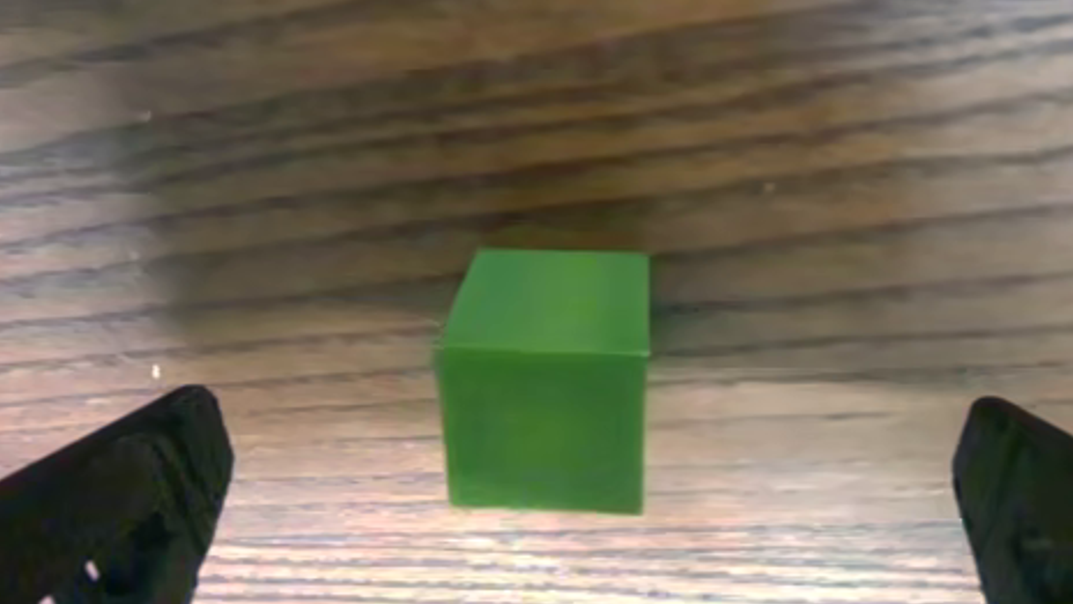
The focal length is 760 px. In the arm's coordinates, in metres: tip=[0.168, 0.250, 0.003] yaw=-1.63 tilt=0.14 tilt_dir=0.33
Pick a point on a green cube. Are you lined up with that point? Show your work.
Green cube: pixel (542, 345)
Going straight down, the gripper lands at: (590, 435)
Error right in the image: about -0.005 m
Error up in the image: about 0.017 m
Image right, in the arm's axes = (cos(yaw), sin(yaw)) = (cos(-1.63), sin(-1.63)) = (-0.059, -0.998)
Image up, in the arm's axes = (-sin(yaw), cos(yaw)) = (0.998, -0.059)
Move = error right * image right + error up * image up = -0.005 * (-0.059, -0.998) + 0.017 * (0.998, -0.059) = (0.017, 0.004) m
Target = tip + move = (0.168, 0.250) + (0.017, 0.004) = (0.185, 0.254) m
Distance to move = sqrt(0.017^2 + 0.004^2) = 0.017 m
Lined up (within 0.02 m)? 0.017 < 0.02, so yes
